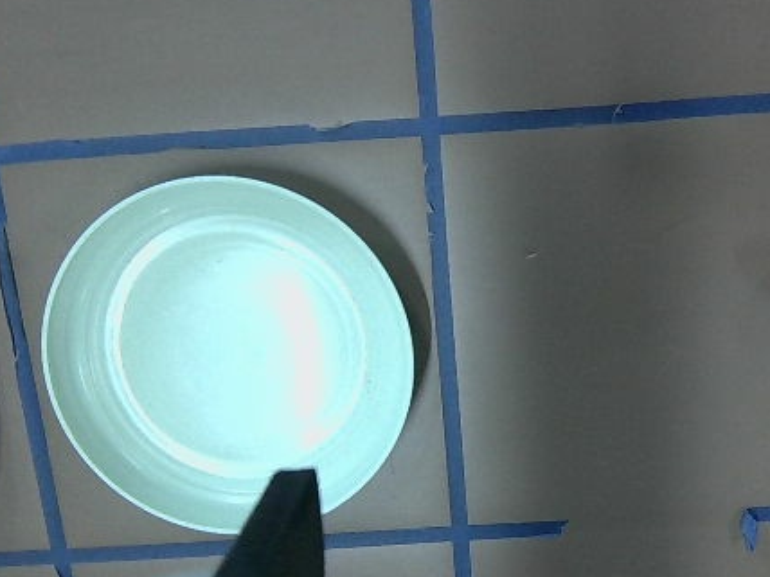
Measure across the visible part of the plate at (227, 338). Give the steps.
Physical size ≈ 19.7 cm
Edge pixels: (50, 391), (404, 311)
Size in the image = √((404 - 50)² + (391 - 311)²) = 363 px
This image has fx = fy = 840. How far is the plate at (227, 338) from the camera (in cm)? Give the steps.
Distance = focal length · physical size / size in the image = 840 · 19.7 / 363 = 45.6 cm
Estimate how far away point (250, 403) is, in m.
0.475
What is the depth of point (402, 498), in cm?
49.4
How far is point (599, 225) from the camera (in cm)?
45.8
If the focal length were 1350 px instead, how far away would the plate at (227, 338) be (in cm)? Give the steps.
Distance = focal length · physical size / size in the image = 1350 · 19.7 / 363 = 73.3 cm
